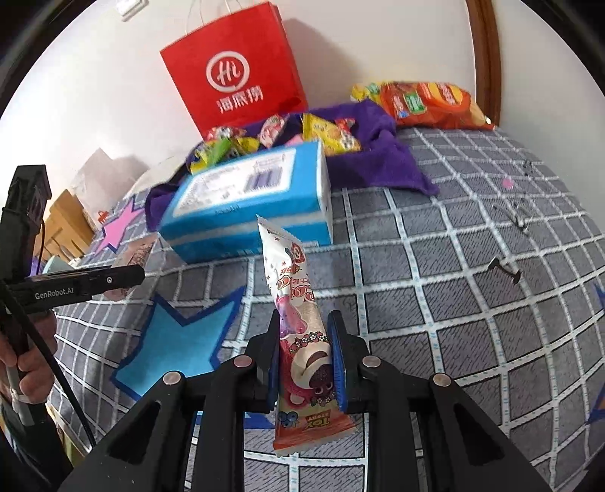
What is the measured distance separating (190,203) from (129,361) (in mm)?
162

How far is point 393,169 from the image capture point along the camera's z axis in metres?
0.203

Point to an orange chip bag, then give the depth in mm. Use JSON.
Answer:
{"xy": [431, 103], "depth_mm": 271}

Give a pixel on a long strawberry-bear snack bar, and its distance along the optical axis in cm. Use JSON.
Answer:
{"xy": [298, 333], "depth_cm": 9.6}

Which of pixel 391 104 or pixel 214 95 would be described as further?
pixel 214 95

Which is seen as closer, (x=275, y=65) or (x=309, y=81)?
(x=275, y=65)

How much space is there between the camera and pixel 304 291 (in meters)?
0.108

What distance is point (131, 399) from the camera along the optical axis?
0.131m

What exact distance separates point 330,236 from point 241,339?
0.335 ft

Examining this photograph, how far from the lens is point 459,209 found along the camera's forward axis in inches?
7.00

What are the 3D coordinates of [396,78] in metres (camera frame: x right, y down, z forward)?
(0.210, -0.419, 0.395)

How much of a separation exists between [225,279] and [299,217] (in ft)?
0.280

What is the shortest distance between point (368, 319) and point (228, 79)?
1.462ft

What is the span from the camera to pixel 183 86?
316 millimetres

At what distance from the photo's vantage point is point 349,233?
19.4 centimetres

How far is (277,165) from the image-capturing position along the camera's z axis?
0.180 m

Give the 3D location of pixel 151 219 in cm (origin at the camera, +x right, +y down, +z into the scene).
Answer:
(-23.2, -5.7, 28.8)

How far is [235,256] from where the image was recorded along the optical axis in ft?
0.669

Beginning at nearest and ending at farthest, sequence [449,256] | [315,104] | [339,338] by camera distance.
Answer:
[339,338], [449,256], [315,104]
